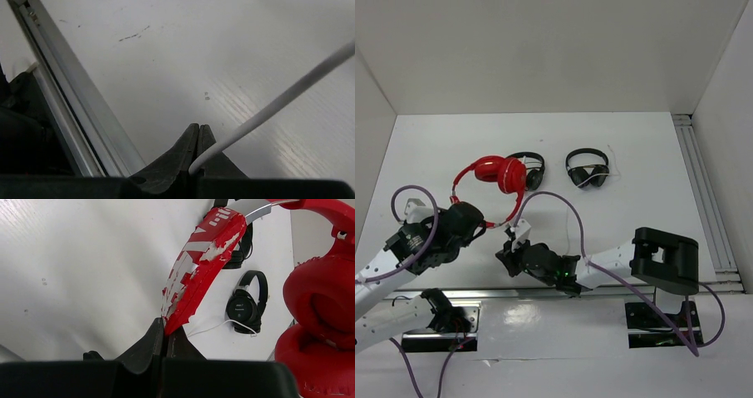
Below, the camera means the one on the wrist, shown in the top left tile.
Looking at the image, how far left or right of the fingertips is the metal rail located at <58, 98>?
Probably 171 millimetres to the left.
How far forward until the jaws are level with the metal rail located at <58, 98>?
Estimated 118 millimetres.
